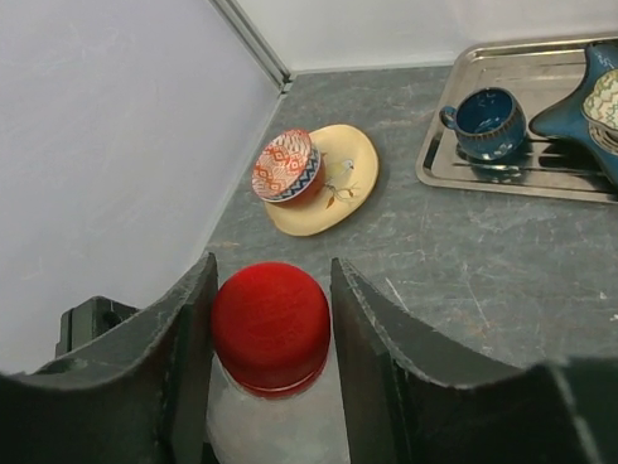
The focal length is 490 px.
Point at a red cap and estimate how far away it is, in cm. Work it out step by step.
Pixel: (271, 320)
Edge pixels: (270, 262), (270, 396)
Span in pixels = 396 - 262 = 134 px
Real span ~ 3.5 cm
Depth = focal length * real span / span in pixels = 490 * 3.5 / 134 = 12.8 cm
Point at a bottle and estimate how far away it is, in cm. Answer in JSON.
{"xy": [276, 420], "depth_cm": 15.9}
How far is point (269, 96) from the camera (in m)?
1.04
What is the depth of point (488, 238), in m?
0.60
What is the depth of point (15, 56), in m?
0.66
